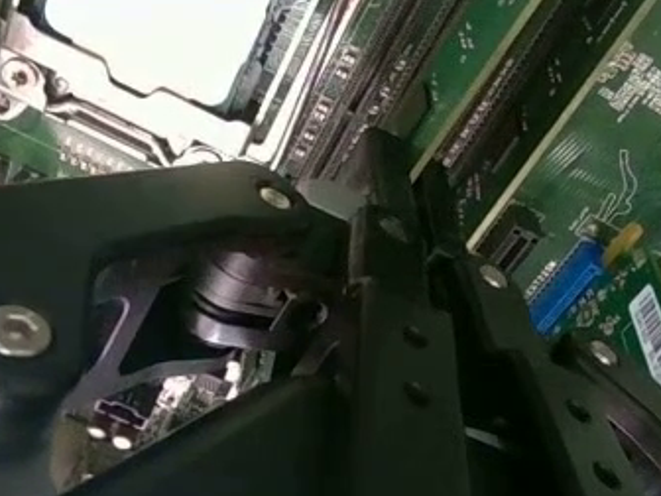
Give the depth of pixel (x=89, y=62) relative to the camera.
a: 17.1 centimetres
b: 8.4 centimetres
c: 2.0 centimetres
d: 4.1 centimetres
Answer: a: 17.1 centimetres
Can you tell how far pixel (x=423, y=142) is from the camera?
a: 7.2 centimetres
b: 15.4 centimetres
c: 33.2 centimetres
d: 3.3 centimetres
Answer: b: 15.4 centimetres
Estimate the distance from the camera to pixel (x=260, y=63).
a: 3.6 centimetres
b: 16.8 centimetres
c: 7.8 centimetres
d: 1.7 centimetres
Answer: b: 16.8 centimetres
